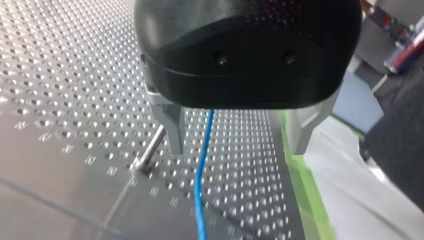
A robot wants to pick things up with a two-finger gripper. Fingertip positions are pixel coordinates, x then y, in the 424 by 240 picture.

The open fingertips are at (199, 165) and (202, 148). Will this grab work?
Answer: No

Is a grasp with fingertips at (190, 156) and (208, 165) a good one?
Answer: Yes

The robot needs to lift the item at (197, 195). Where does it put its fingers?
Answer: [[186, 161], [209, 172]]

